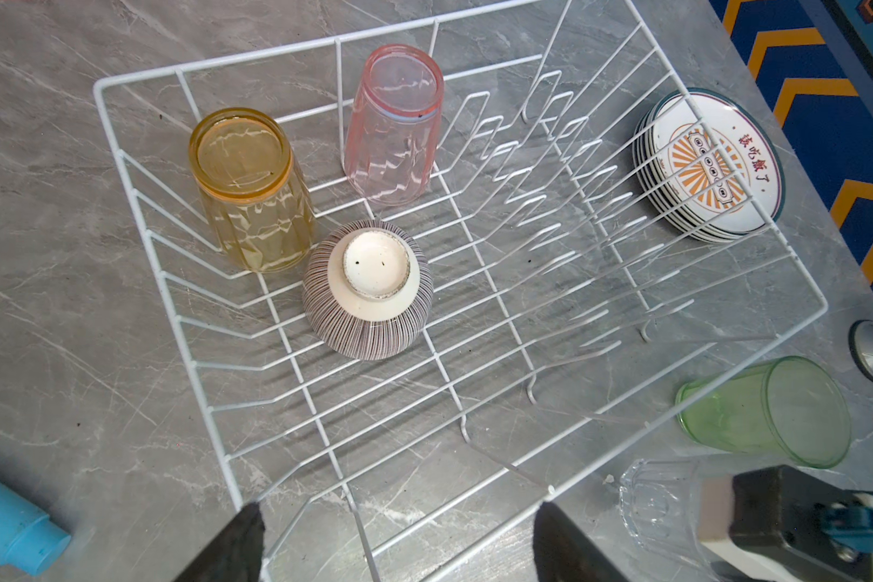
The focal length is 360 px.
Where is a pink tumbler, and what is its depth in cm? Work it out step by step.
Pixel: (395, 123)
Opposite edges: (351, 116), (439, 136)
Size in the image = sqrt((439 - 351)**2 + (136 - 116)**2) = 90 px
True size ~ 7.0 cm
Distance from the camera = focal length * true size / size in the image = 360 * 7.0 / 90 = 28.0 cm
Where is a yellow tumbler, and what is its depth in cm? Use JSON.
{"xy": [252, 191], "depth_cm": 22.6}
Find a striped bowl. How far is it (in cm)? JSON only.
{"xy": [369, 292], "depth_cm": 26.1}
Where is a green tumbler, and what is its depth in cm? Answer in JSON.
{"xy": [770, 412], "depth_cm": 28.8}
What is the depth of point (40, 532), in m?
0.240
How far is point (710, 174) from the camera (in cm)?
42.4
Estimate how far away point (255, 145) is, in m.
0.235
